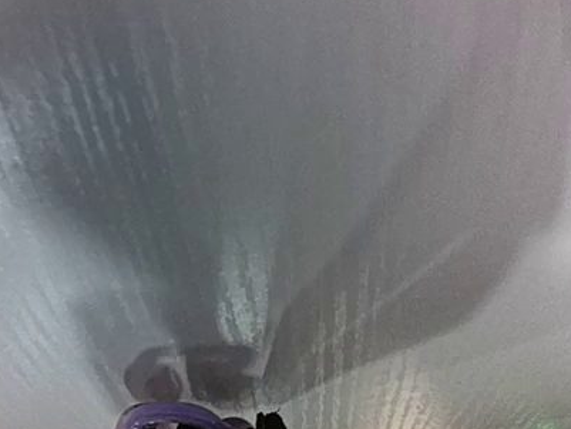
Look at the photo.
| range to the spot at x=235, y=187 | 2.4 inches |
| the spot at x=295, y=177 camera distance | 2.4 inches |
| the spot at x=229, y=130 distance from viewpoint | 2.2 inches |
